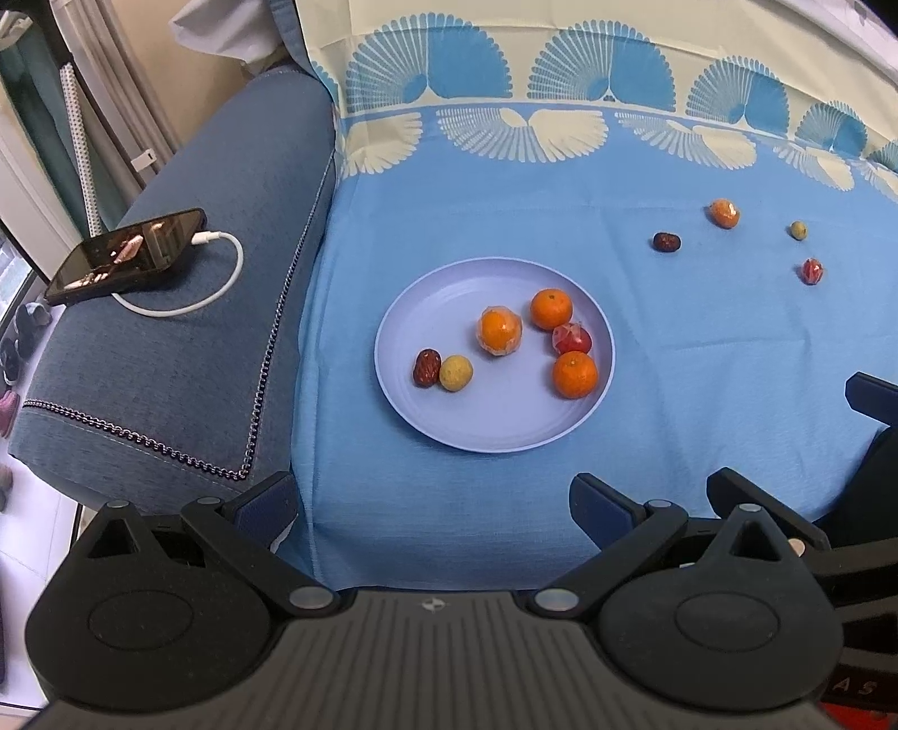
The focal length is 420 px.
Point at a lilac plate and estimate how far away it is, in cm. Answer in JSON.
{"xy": [427, 410], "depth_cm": 33.5}
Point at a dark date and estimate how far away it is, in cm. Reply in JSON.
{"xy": [427, 368], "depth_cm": 34.0}
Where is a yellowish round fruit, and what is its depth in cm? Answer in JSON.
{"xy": [455, 372], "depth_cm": 33.1}
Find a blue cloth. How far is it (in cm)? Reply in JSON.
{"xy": [505, 214], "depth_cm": 47.0}
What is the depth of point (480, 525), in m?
0.286
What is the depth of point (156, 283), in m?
0.246
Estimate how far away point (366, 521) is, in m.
0.293
